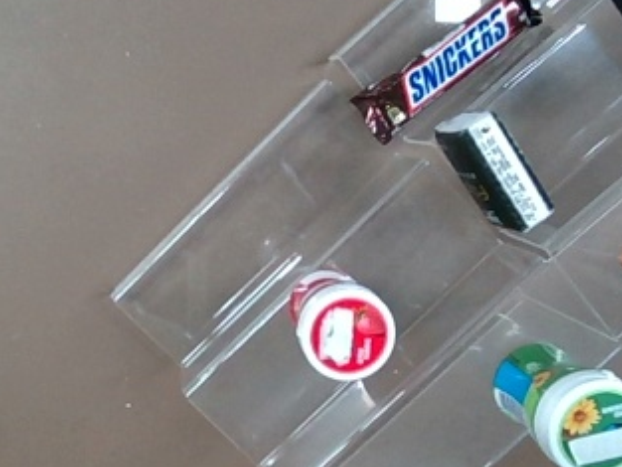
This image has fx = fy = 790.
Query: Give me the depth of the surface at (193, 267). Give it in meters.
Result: 0.600 meters.
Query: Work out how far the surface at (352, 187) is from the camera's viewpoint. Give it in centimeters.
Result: 61.1 centimeters.
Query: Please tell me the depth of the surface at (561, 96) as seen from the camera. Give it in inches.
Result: 24.4 inches.
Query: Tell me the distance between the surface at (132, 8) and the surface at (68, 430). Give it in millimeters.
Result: 328 millimeters.
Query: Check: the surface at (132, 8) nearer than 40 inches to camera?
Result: Yes.
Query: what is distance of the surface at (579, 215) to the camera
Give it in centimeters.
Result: 49.2 centimeters.
